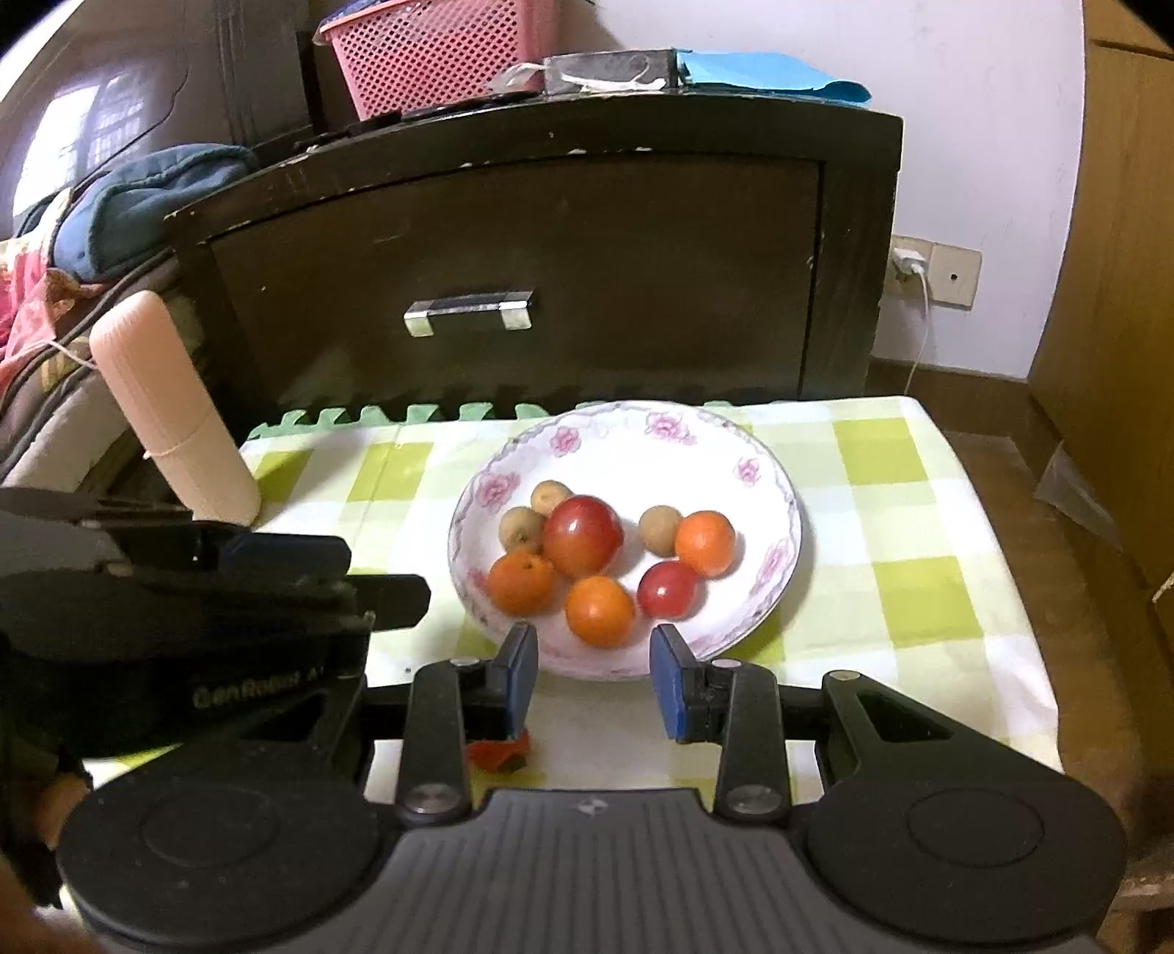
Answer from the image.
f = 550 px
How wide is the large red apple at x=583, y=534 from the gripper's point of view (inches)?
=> 1.6 in.
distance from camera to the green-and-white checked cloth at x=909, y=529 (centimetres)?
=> 28.4 cm.
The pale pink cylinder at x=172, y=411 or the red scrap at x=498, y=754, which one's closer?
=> The red scrap.
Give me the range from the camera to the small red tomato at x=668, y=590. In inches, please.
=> 10.1 in.
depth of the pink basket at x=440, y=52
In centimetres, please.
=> 39.0 cm.
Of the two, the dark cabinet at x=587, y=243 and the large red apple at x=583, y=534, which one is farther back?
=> The dark cabinet.
